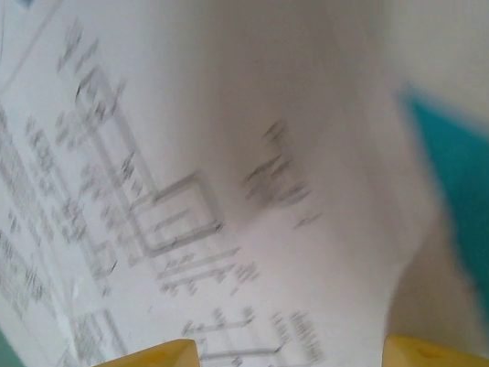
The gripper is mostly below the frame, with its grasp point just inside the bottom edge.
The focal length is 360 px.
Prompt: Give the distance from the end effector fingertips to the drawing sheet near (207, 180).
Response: approx. 64 mm

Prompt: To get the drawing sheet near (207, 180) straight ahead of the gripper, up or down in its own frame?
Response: up

